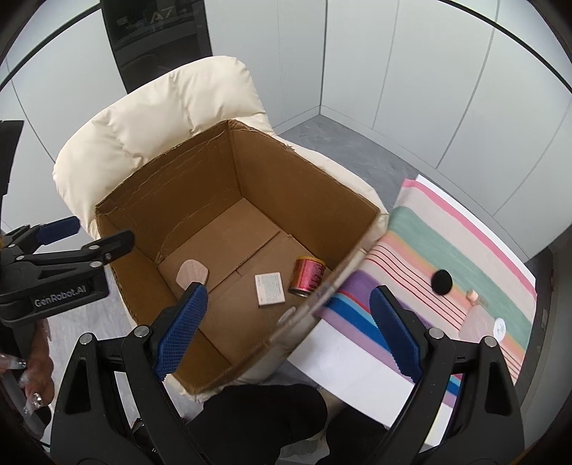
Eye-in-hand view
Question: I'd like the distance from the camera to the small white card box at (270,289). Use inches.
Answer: 13.8 in or so.

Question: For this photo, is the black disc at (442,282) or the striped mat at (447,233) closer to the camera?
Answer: The black disc is closer.

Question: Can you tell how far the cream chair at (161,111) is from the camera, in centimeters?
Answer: It's about 37.0 cm away.

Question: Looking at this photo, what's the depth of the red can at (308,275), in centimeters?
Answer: That's 36.3 cm.

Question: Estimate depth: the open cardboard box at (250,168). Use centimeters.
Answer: About 39.9 cm from the camera.

